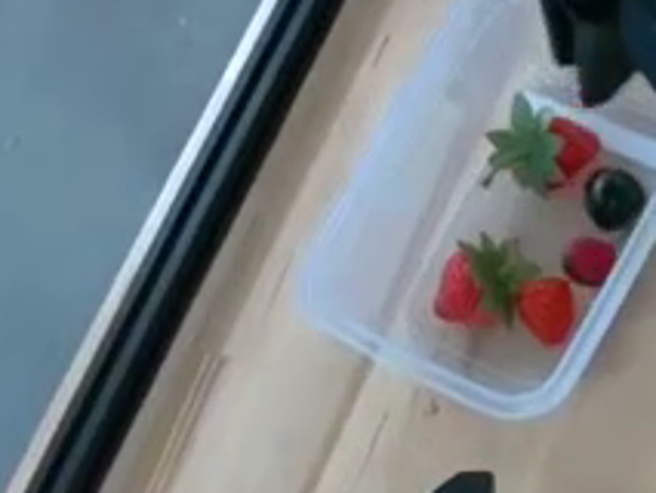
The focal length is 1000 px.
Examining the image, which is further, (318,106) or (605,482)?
(318,106)

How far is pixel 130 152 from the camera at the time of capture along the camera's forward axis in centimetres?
175.6

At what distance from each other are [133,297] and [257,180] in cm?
7.7

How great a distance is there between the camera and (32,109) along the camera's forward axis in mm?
1879

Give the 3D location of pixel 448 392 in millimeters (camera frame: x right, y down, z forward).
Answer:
(49, 60, 409)

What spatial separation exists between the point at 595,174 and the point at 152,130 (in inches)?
55.24

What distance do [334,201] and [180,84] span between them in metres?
1.344

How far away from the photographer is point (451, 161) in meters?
0.456

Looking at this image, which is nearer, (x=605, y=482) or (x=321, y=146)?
(x=605, y=482)

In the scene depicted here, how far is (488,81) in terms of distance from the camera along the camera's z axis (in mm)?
465

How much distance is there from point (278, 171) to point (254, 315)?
7.2 cm

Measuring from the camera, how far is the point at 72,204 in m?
1.757

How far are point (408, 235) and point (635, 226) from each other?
0.102 meters

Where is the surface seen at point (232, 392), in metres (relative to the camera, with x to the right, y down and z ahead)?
(-0.039, 0.064, 0.452)

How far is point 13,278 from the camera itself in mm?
1746

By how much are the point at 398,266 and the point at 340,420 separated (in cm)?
7.2

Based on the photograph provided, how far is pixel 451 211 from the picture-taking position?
0.445m

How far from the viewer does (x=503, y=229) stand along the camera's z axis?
43.1 centimetres

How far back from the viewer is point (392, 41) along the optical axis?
49.5 cm

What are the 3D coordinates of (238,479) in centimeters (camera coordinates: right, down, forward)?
(-3.6, 9.8, 43.4)
